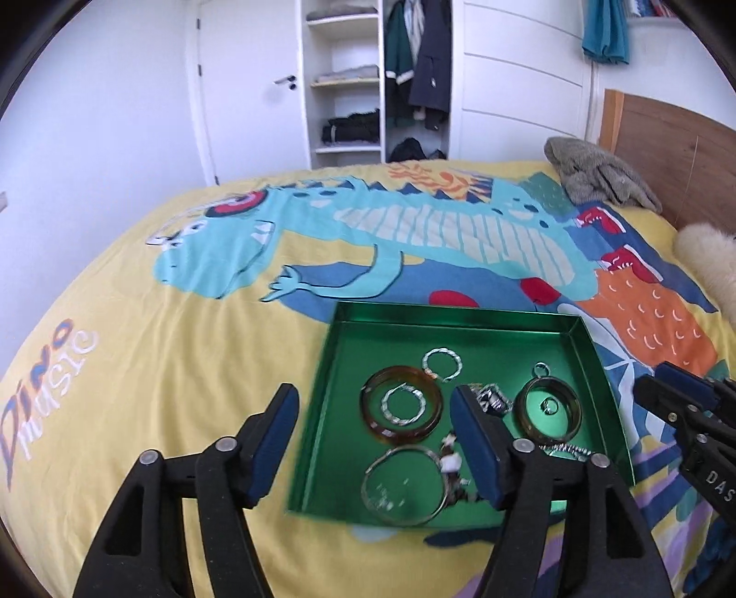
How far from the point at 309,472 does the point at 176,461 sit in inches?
6.41

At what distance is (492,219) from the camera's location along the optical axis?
1.721ft

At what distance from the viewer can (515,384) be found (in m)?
0.262

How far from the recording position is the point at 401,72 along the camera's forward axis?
39.29 inches

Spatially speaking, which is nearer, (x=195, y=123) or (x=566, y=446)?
(x=566, y=446)

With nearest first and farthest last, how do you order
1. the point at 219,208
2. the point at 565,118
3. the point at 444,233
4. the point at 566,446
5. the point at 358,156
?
the point at 566,446
the point at 444,233
the point at 219,208
the point at 565,118
the point at 358,156

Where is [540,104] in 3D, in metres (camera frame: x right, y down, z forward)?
(0.798, -1.001, 0.904)

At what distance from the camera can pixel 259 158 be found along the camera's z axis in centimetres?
178.5

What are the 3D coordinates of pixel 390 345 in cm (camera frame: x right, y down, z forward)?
(1.8, 3.5, 30.4)

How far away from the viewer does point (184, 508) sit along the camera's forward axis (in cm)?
16.5

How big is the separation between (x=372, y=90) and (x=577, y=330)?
5.843 feet

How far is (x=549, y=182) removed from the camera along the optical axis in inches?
26.55

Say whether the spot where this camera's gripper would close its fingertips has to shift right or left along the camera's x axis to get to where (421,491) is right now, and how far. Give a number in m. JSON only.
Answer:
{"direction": "right", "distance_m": 0.037}

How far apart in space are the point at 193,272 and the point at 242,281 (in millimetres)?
119

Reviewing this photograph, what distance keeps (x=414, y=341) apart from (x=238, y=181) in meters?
0.961

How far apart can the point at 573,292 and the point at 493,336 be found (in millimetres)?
182

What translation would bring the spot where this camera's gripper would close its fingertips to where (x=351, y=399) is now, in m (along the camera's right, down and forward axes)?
(-0.021, 0.047, 0.128)

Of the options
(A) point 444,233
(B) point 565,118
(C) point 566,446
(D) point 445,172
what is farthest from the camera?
(B) point 565,118

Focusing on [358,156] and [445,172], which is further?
[358,156]

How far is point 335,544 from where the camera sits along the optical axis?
161 millimetres

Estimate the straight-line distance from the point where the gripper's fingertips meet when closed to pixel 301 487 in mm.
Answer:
127

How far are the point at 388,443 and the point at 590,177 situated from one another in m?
0.761

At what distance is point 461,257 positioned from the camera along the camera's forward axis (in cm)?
41.3

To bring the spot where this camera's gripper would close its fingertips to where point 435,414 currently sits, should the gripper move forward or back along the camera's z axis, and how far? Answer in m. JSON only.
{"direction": "forward", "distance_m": 0.102}

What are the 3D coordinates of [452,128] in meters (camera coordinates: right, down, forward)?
(0.368, -0.870, 1.090)

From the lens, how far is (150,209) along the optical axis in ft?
4.575

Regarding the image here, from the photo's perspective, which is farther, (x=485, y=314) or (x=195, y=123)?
(x=195, y=123)
